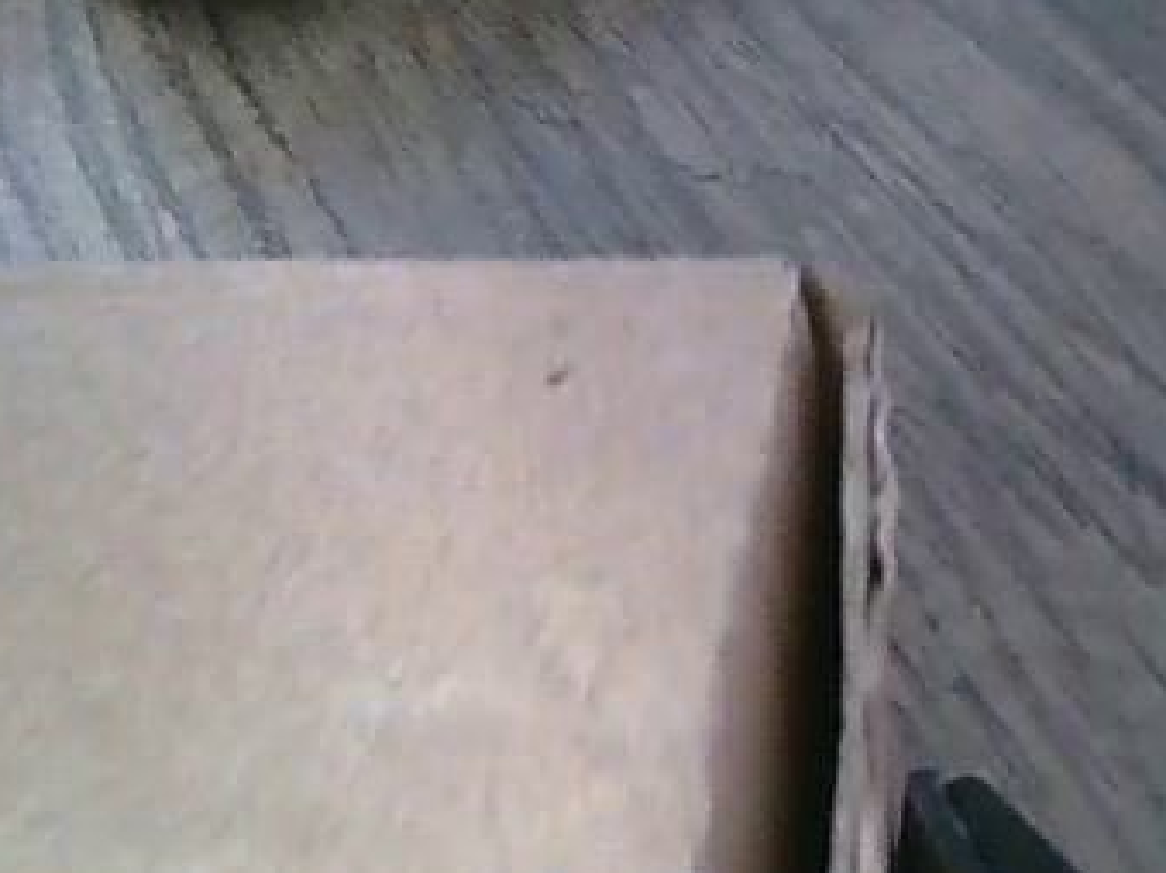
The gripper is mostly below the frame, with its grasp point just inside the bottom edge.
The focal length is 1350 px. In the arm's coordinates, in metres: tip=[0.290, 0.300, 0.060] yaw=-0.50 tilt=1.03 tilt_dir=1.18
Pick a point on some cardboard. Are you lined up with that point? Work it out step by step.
Cardboard: pixel (270, 723)
Where the gripper would land, going straight down: (693, 855)
Error right in the picture ≈ -0.008 m
Error up in the picture ≈ -0.007 m (measured parallel to the ground, though from here the point appears above the landing spot)
Picture right, in the arm's axes = (cos(yaw), sin(yaw)) = (cos(-0.50), sin(-0.50)) = (0.878, -0.479)
Picture up, in the arm's axes = (-sin(yaw), cos(yaw)) = (0.479, 0.878)
Move = error right × picture right + error up × picture up = -0.008 × (0.878, -0.479) + (-0.007) × (0.479, 0.878) = (-0.010, -0.002) m
Target = tip + move = (0.290, 0.300) + (-0.010, -0.002) = (0.280, 0.298) m
Distance to move = √((-0.010)² + (-0.002)²) = 0.010 m
Lined up (within 0.02 m)? 0.010 < 0.02, so yes
